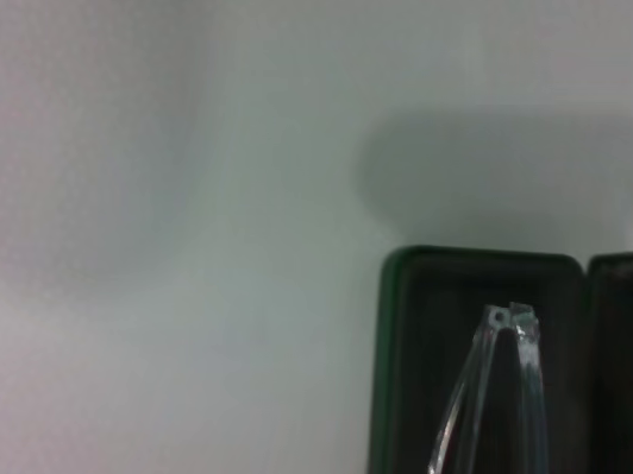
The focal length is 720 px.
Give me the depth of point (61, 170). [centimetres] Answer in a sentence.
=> The estimated depth of point (61, 170) from the camera is 20.3 cm.
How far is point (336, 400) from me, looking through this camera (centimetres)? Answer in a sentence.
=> The picture puts point (336, 400) at a depth of 22.1 cm.
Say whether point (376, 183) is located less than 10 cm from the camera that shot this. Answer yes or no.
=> no
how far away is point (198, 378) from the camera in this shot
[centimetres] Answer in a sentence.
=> The z-distance from the camera to point (198, 378) is 21.3 cm.
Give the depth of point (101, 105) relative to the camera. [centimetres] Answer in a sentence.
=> The picture puts point (101, 105) at a depth of 20.6 cm.
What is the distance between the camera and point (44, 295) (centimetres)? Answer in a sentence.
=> The picture puts point (44, 295) at a depth of 20.3 cm.
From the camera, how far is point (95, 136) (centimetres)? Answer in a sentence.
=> Along the camera's viewing axis, point (95, 136) is 20.6 cm out.
